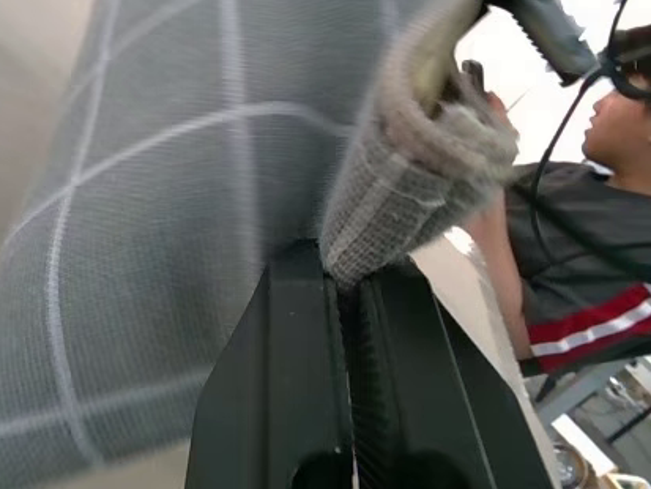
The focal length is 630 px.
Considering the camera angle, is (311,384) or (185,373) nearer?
(311,384)

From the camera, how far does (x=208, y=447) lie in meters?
0.060

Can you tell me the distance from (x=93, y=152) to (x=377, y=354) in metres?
0.080

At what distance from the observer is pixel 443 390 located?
2.55 inches

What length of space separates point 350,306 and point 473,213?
0.060ft

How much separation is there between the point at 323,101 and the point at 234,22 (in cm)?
3.4

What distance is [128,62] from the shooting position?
0.139 meters

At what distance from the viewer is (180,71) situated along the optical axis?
0.402 feet

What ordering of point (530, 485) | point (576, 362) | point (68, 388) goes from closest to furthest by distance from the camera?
point (530, 485) < point (68, 388) < point (576, 362)

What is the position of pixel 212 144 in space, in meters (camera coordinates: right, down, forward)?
(-0.019, -0.017, 0.104)

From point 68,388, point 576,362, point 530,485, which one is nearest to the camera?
point 530,485

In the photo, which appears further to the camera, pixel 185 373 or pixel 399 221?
pixel 185 373

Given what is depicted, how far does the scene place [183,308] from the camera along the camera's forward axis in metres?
0.099

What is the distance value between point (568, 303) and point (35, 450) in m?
0.895

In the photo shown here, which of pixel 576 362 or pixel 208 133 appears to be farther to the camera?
pixel 576 362

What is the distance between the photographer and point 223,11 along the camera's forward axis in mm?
129

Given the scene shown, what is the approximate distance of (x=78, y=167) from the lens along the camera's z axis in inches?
4.69

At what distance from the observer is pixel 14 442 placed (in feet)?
0.322

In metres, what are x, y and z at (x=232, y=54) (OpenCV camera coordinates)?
(-0.018, -0.036, 0.118)

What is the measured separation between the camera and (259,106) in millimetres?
107

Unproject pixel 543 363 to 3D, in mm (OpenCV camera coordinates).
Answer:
(301, 165, 907)

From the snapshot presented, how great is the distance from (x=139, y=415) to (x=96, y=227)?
0.032 metres
